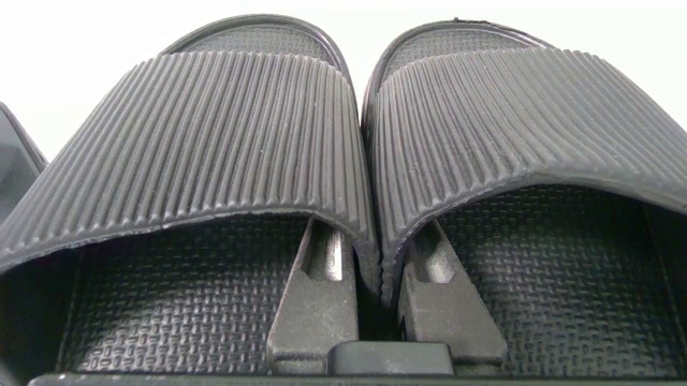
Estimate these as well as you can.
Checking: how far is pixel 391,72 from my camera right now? Measured from the camera, pixel 391,72 is 12.9 centimetres away.
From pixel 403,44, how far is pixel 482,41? The distance separating pixel 403,44 and pixel 482,41 is roughly 3.2 centimetres.
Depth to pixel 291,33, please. Seen from the camera, pixel 291,33 lies at a depth of 13.8 centimetres.
